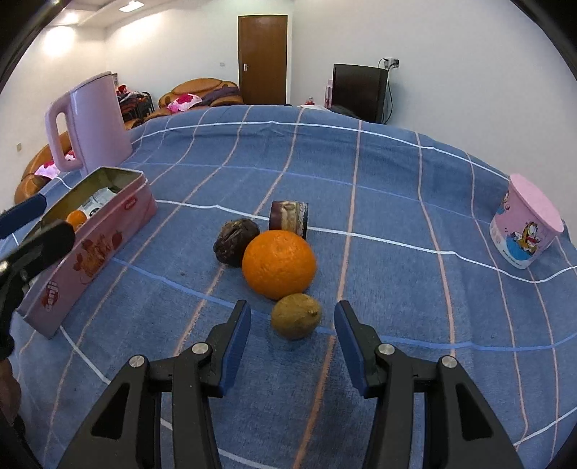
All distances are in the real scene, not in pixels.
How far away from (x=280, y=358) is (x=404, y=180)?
255 millimetres

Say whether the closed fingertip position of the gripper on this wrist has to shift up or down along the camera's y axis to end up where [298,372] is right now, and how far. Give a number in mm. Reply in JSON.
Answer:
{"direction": "down", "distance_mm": 34}

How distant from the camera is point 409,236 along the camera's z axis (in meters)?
0.191

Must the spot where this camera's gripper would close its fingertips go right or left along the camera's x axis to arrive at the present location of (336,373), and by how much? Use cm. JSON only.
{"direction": "right", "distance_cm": 2.5}

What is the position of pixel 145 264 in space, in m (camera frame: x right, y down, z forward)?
(-0.126, 0.014, 0.162)

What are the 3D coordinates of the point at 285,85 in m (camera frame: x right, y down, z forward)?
(-0.114, -3.078, 3.375)

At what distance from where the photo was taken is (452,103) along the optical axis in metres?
0.714

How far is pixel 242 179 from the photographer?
0.255 m

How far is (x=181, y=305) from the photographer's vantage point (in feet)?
0.456

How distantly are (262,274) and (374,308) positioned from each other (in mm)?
79

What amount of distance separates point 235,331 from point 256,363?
4.1 cm

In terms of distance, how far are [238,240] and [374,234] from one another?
121 mm

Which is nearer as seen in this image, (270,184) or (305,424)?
(305,424)

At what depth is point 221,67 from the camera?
109.98 inches

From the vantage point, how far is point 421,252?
177 mm

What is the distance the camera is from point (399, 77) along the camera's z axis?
100.1cm

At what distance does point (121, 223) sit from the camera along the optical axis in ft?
0.555

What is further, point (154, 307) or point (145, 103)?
point (145, 103)

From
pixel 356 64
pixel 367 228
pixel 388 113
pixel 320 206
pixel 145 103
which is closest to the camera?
pixel 367 228

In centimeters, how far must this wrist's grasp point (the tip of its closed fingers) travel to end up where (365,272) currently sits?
6.7

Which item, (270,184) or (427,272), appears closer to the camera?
(427,272)

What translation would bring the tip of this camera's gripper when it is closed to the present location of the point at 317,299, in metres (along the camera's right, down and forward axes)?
(0.016, -0.002, 0.017)

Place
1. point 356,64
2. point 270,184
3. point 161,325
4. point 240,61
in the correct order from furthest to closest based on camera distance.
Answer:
point 240,61
point 356,64
point 270,184
point 161,325

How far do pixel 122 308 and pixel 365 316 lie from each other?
0.588 feet

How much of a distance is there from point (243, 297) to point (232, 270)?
0.084ft

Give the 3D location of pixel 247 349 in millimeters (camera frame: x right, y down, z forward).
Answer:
(-26, 61, 121)

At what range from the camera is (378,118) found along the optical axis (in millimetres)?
1217
